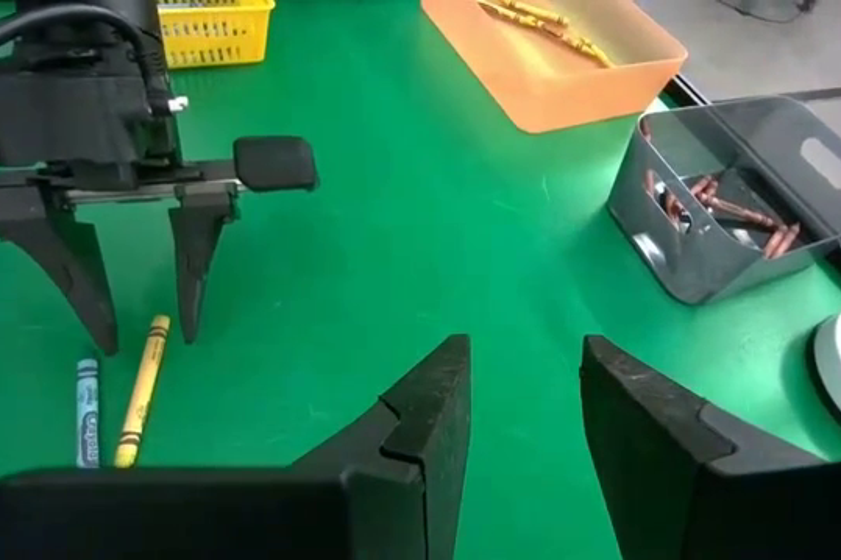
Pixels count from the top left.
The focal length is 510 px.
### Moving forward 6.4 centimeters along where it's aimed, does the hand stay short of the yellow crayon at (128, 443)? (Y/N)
Y

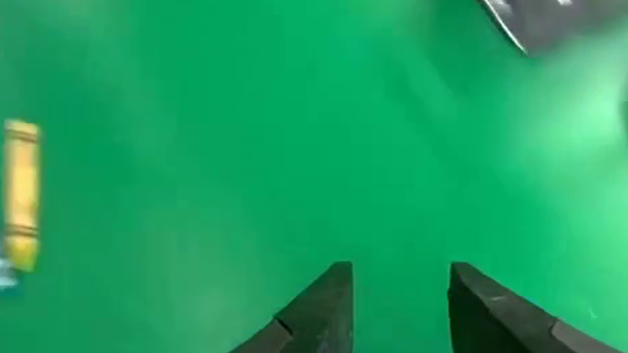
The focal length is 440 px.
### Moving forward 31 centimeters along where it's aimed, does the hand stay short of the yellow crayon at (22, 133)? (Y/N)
N

